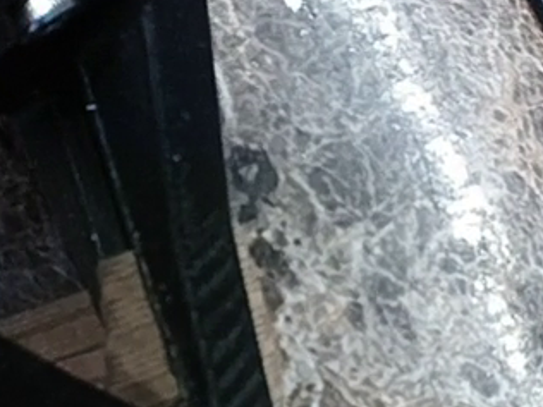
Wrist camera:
I'd like the distance from the camera to the marble table @ <469, 294>.
a. 14 cm
b. 10 cm
b.

Find the depth of the surface at <504, 151>.
a. 4 cm
b. 2 cm
c. 10 cm
d. 22 cm
c.

How far away from the viewer does the surface at <54, 134> sit?
a. 2 cm
b. 8 cm
c. 4 cm
b.

What's the range from the camera to the surface at <523, 246>?
a. 10 cm
b. 15 cm
a.

Report the depth value at the surface at <373, 383>.
a. 10 cm
b. 5 cm
a.

